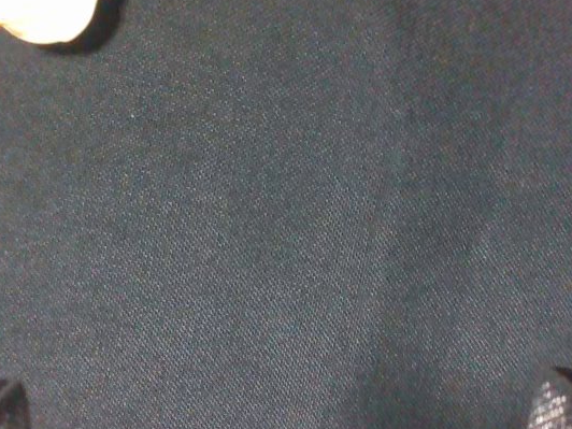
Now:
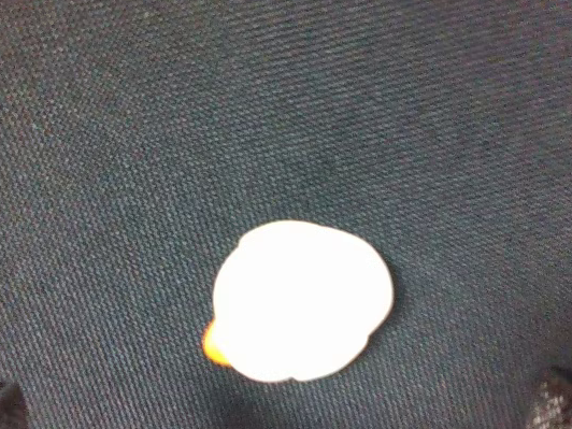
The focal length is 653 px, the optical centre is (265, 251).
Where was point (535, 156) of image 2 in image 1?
out of view
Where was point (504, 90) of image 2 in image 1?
out of view
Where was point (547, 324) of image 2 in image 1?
out of view
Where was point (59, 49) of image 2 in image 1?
out of view
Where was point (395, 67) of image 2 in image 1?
out of view
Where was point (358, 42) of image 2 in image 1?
out of view
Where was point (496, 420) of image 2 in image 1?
[223, 46]
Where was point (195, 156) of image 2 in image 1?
out of view
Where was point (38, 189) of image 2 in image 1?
out of view
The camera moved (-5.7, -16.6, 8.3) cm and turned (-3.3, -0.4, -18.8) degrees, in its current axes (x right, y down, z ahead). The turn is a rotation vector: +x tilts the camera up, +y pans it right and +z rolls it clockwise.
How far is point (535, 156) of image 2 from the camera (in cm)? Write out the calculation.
Same point in image 1: out of view, so can't triangulate
Estimated depth ≈ 19.5 cm
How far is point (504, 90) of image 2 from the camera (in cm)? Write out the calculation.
Same point in image 1: out of view, so can't triangulate
Estimated depth ≈ 19.2 cm
